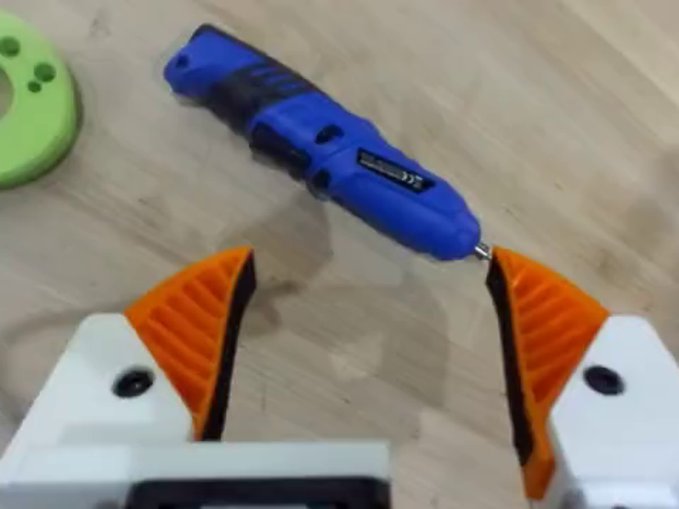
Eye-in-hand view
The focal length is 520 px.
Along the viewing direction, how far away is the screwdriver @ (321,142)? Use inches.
6.4 inches
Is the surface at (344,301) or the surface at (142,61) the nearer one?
the surface at (142,61)
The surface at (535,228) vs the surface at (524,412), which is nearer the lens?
the surface at (524,412)
